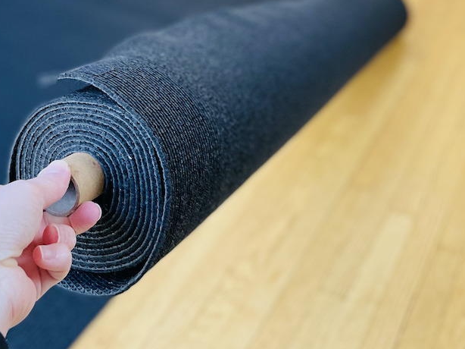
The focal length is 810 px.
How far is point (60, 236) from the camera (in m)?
0.742
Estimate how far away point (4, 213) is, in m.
0.695
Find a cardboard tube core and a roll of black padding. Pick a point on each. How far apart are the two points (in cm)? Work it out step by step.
Cardboard tube core: pixel (79, 183), depth ≈ 78.4 cm
Roll of black padding: pixel (198, 114), depth ≈ 85.7 cm
Difference across the image ≈ 13.5 cm
Depth difference = 85.7 - 78.4 = 7.3 cm
Straight-line distance = √(difference across the image² + depth difference²) = √(13.5² + 7.3²) = 15.3 cm
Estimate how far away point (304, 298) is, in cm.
117.2
